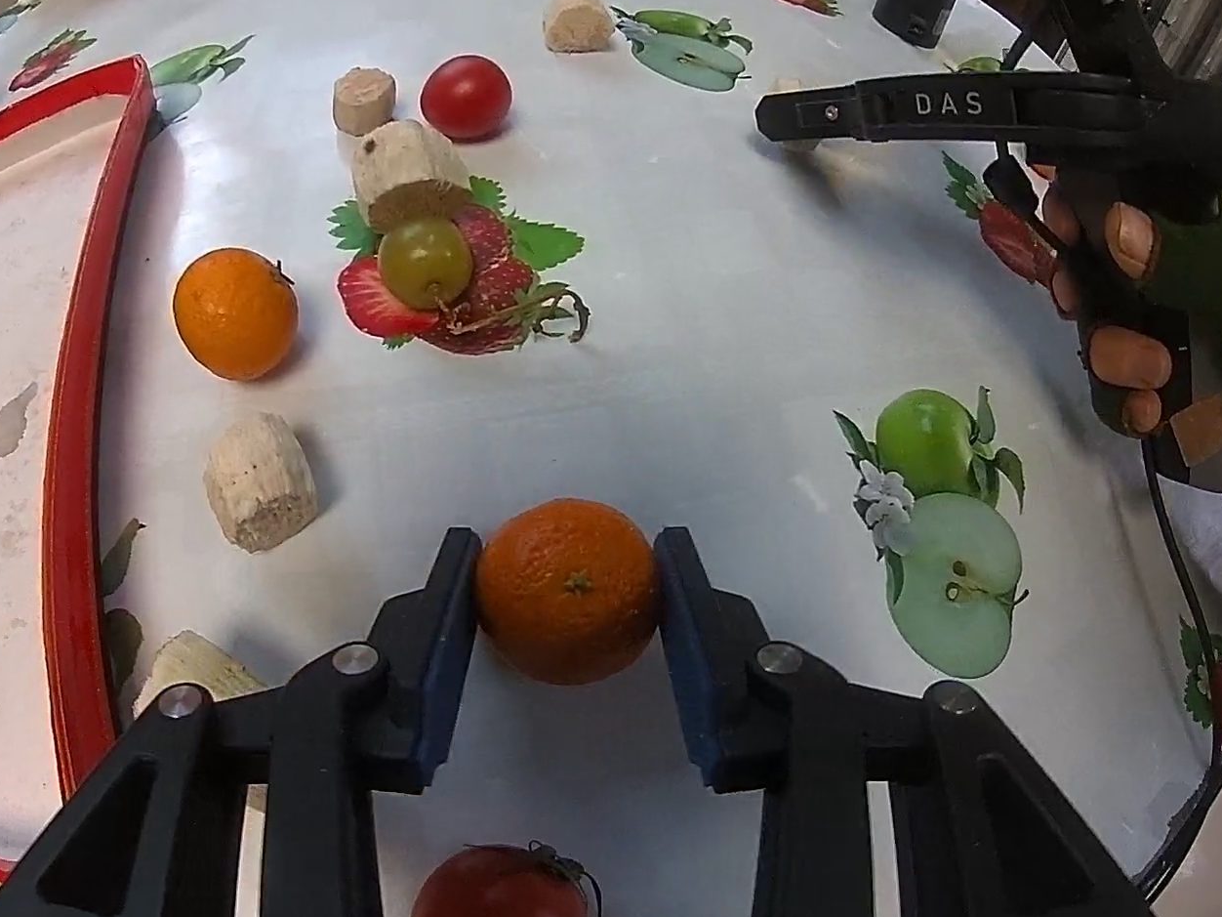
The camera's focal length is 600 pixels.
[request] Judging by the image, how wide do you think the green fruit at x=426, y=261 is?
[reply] Best guess: 2.5cm.
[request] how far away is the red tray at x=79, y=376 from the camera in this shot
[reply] 12.1cm, roughly.
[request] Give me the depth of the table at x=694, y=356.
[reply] Somewhere near 17.0cm.
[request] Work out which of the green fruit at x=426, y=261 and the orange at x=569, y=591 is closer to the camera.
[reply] The closer one is the orange.
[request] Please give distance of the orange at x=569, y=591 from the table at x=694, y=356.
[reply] Around 9.1cm.
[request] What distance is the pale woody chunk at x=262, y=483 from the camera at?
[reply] 11.4cm, roughly.
